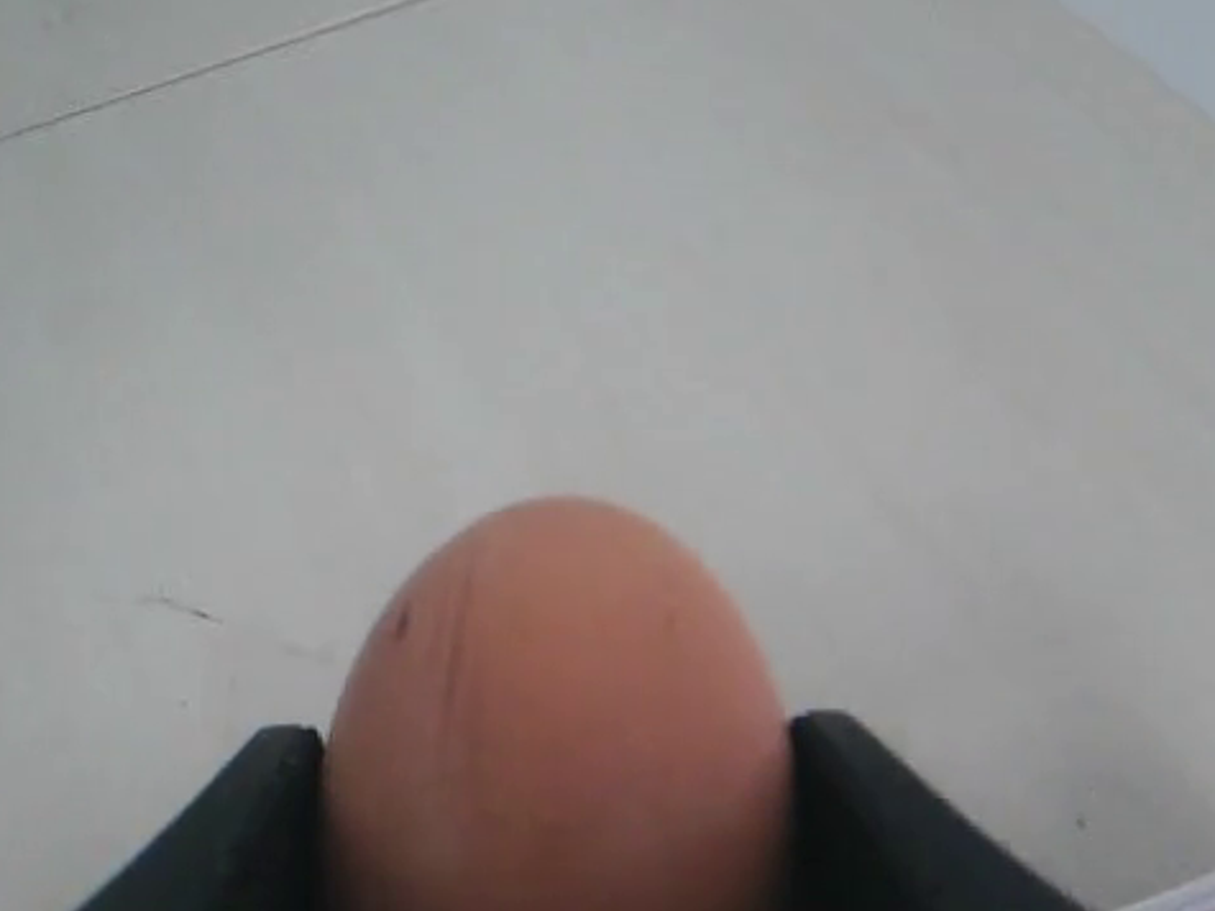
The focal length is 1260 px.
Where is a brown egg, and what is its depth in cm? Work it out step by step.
Position in the image: (558, 761)
Endpoints: (326, 812), (786, 812)
Size in pixels = 786 - 326 = 460 px
Physical size: about 3.8 cm
Distance = focal length * physical size / size in pixels = 1260 * 3.8 / 460 = 10.4 cm
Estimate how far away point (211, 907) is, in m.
0.085
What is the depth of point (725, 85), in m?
0.534
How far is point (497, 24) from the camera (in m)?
0.566
